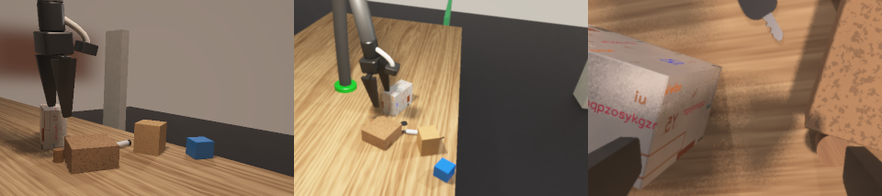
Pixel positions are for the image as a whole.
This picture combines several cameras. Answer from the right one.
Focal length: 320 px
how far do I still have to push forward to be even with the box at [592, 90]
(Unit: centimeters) 1.5 centimeters
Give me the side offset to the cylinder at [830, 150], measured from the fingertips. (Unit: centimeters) 5.0 centimeters to the right
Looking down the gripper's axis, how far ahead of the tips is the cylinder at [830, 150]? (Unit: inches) 2.4 inches
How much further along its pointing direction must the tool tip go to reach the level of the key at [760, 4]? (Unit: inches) 4.0 inches
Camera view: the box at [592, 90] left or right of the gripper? Left
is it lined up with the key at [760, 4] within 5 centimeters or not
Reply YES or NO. NO
